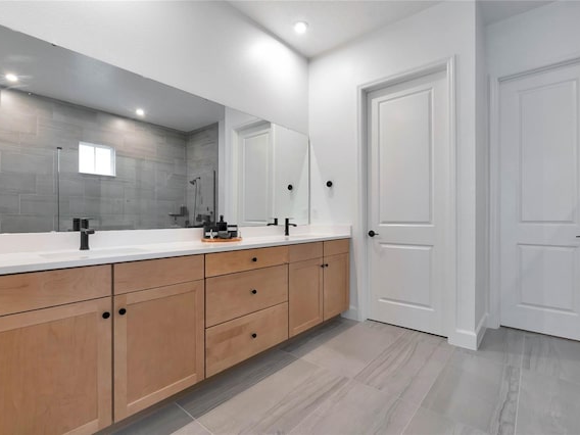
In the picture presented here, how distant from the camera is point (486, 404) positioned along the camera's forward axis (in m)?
1.56

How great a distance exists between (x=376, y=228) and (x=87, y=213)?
2.32 meters

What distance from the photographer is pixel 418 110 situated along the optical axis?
2.60 meters

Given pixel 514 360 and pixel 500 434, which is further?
pixel 514 360

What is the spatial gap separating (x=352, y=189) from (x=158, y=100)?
1835 mm

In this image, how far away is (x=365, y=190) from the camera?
288 centimetres

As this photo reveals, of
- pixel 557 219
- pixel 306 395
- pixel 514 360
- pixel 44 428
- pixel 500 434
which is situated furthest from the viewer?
pixel 557 219

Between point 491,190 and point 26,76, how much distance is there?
343 centimetres

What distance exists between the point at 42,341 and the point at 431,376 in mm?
2063

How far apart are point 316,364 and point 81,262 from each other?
1577 millimetres

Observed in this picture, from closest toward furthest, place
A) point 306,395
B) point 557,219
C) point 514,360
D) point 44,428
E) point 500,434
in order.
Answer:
point 44,428 < point 500,434 < point 306,395 < point 514,360 < point 557,219

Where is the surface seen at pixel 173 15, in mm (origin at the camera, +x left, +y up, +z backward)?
(810, 1405, -2052)

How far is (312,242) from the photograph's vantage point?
2.44m

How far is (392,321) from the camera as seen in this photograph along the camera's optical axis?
2.74m

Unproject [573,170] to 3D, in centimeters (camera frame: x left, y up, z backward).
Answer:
(-232, 39, -232)

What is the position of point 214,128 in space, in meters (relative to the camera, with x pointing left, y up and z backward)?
(0.59, 0.71, -2.34)

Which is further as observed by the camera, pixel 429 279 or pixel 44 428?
pixel 429 279

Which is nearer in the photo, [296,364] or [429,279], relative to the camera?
[296,364]

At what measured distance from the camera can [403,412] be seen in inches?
60.0

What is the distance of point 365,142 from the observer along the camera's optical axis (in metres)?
2.88

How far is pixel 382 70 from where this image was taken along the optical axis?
2.73m

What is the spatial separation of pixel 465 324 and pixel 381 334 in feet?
2.19

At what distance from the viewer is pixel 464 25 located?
7.47ft
